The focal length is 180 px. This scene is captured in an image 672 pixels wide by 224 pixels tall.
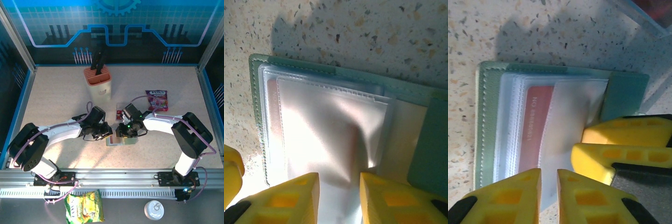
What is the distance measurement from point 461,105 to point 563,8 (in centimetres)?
7.8

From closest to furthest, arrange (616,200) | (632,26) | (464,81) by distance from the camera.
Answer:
(616,200) → (464,81) → (632,26)

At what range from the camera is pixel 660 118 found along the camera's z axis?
0.14m

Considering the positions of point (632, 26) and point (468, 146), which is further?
point (632, 26)

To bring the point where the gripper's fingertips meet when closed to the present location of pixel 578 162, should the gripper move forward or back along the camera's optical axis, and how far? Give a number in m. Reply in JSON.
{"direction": "forward", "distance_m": 0.029}

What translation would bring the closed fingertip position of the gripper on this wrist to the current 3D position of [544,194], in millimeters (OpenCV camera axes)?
(-6, 30, 46)

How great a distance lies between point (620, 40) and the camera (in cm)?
14.5

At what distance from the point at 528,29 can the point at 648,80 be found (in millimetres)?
143

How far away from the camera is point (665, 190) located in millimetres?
86

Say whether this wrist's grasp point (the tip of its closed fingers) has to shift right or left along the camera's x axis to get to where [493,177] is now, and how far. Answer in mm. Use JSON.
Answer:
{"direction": "left", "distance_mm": 35}

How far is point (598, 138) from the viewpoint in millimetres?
142

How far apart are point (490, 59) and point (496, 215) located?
0.07m

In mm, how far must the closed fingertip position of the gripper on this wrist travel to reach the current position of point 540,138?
28

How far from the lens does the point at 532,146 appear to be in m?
0.11

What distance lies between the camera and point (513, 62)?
0.320 ft

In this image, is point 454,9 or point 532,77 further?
point 532,77

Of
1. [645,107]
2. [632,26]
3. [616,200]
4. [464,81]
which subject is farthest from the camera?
[645,107]

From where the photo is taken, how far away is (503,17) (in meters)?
0.09

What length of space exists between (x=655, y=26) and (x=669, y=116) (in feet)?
0.25

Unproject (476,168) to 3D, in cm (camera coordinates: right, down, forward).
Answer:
(-4.9, 3.3, 10.2)

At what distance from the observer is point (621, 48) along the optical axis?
149mm

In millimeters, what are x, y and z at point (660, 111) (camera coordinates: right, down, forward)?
(131, 0, 246)

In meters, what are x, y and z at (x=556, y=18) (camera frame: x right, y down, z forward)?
(-0.002, -0.054, 0.104)

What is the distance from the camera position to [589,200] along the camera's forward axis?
7.2 centimetres

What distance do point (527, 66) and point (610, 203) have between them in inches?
2.93

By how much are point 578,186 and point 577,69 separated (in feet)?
0.26

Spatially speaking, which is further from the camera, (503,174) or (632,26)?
(632,26)
